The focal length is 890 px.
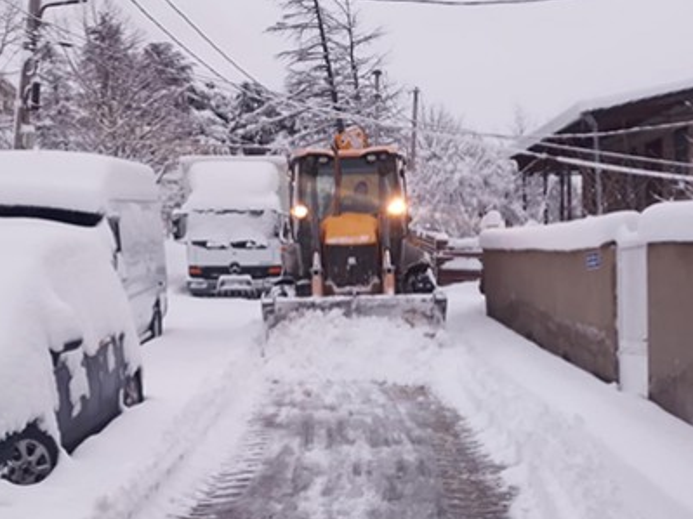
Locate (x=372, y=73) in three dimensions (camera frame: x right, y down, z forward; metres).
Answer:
(1.31, -9.27, 44.56)

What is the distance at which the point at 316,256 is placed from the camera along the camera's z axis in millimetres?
14479

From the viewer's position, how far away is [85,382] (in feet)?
22.6

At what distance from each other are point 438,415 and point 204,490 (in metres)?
3.17

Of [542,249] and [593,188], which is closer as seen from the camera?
[542,249]

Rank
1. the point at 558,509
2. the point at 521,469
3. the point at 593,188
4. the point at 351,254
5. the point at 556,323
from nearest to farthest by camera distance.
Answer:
the point at 558,509
the point at 521,469
the point at 556,323
the point at 351,254
the point at 593,188

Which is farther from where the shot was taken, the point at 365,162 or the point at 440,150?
the point at 440,150

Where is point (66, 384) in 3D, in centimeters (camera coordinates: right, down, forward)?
(-203, 91, 647)

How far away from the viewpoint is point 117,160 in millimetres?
13243

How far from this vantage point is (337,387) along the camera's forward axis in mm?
10618

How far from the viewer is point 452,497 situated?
615 cm

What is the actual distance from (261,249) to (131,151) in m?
16.4

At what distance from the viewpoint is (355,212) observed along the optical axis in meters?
15.1

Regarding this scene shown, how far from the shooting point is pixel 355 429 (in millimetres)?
8374

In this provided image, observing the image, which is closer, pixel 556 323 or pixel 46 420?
pixel 46 420

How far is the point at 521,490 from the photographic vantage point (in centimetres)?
616

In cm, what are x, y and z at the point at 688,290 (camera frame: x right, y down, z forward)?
(266, 24, 682)

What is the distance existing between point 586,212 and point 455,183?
91.2ft

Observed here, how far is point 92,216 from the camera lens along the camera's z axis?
12011 mm

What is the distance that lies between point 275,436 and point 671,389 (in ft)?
11.5

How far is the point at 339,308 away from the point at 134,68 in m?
28.5

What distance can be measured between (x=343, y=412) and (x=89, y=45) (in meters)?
26.5

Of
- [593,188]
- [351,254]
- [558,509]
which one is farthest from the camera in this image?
[593,188]
